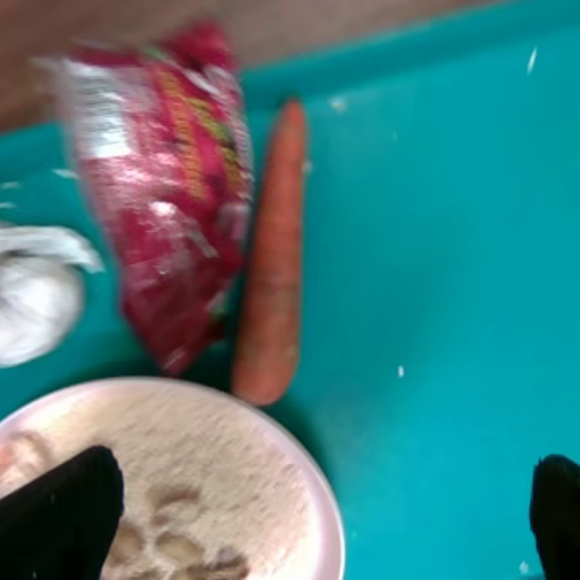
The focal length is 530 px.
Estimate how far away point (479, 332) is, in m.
0.26
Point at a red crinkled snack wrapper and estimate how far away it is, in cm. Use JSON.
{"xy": [150, 99], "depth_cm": 20.1}
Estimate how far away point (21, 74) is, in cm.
22.9
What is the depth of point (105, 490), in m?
0.09
